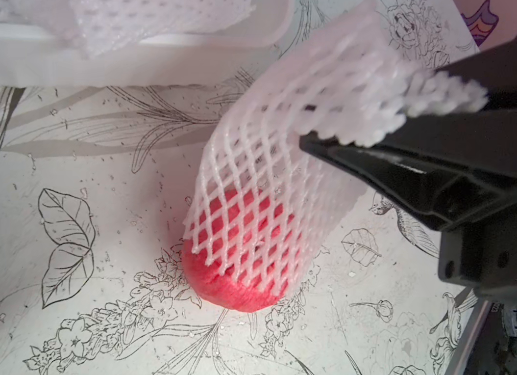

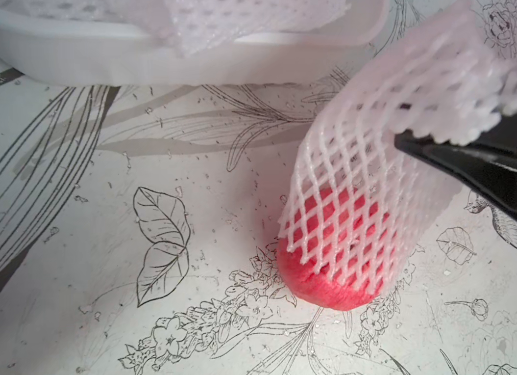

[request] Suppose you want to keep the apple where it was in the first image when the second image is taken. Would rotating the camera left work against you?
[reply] yes
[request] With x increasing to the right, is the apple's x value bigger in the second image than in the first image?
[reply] yes
